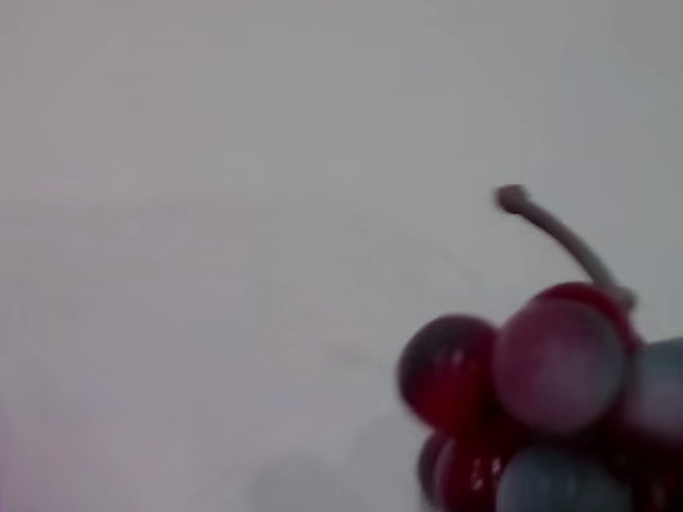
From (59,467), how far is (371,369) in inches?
2.79

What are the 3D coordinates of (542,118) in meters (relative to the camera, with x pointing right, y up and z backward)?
(0.052, 0.036, -0.310)

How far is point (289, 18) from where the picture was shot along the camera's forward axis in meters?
0.34

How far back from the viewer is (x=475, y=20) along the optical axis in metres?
0.34

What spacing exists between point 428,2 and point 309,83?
0.155 feet

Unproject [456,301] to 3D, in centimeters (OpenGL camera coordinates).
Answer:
(2.7, -1.1, -27.6)

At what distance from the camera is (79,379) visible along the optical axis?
26.7cm

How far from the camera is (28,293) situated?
28.1 centimetres

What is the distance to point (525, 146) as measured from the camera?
304 mm

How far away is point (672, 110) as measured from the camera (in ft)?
1.02

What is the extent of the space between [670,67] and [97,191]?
155 mm

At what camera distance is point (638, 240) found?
286 mm

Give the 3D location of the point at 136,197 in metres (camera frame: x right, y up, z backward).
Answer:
(-0.051, 0.015, -0.297)

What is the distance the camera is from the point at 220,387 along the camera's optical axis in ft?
0.87

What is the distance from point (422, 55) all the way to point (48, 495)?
0.15 meters

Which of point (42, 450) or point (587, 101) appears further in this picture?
point (587, 101)

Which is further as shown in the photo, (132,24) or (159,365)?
(132,24)

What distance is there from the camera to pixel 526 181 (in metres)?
0.30

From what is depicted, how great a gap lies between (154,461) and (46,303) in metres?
0.05

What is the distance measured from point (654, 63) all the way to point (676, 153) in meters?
0.03
